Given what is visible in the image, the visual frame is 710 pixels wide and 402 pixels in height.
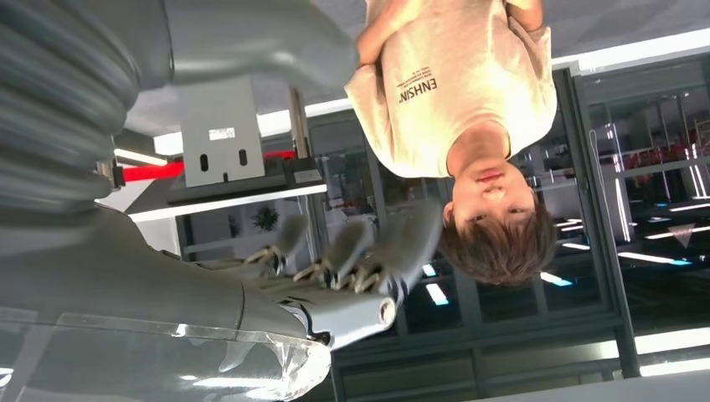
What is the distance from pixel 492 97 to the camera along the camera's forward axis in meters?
0.76

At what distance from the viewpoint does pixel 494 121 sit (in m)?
0.77
